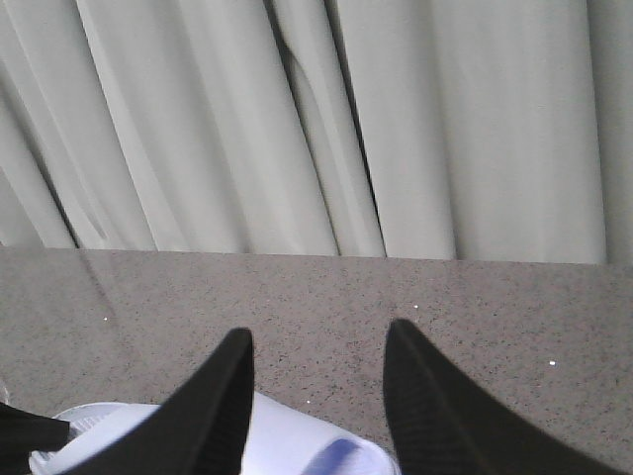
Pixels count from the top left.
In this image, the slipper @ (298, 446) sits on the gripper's left.
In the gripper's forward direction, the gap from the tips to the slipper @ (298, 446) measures 13.4 cm.
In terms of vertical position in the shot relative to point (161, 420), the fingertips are further up.
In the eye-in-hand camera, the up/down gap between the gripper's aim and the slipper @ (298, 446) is 16.0 cm down.
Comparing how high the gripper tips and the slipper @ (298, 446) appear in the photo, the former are higher.
